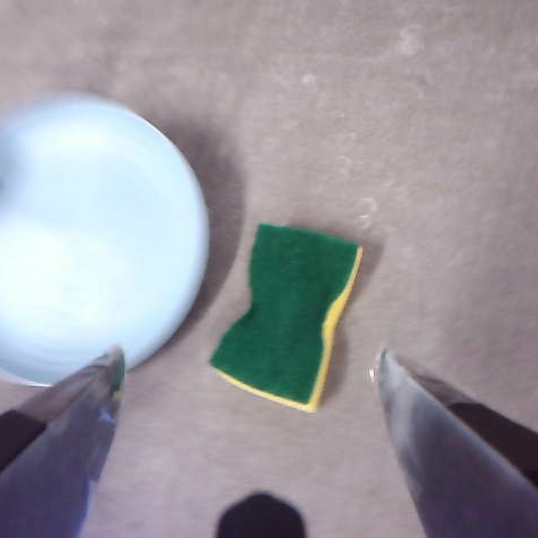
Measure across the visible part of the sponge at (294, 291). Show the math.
Actual size ~ 10.4 cm
Edge pixels: (260, 395), (314, 231)
Size in pixels = sqrt((314 - 260)**2 + (395 - 231)**2) = 173 px
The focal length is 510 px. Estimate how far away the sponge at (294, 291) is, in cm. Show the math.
Distance from the camera = focal length * actual size / size in pixels = 510 * 10.4 / 173 = 30.7 cm
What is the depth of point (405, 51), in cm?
37.9
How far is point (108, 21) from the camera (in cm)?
51.0
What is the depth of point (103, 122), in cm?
41.7
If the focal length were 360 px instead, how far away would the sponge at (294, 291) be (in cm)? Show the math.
Distance from the camera = focal length * actual size / size in pixels = 360 * 10.4 / 173 = 21.6 cm
